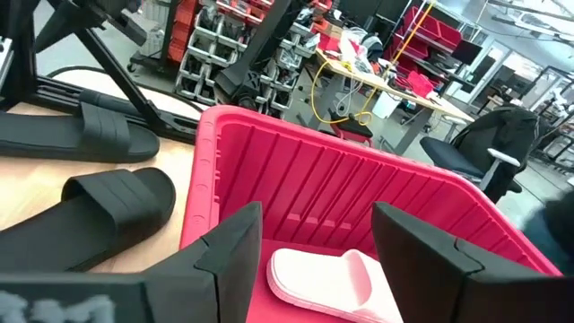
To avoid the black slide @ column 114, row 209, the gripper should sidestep right.
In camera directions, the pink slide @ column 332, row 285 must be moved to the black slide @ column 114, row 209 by 0.269 m left, 0.123 m up and 0.078 m back.
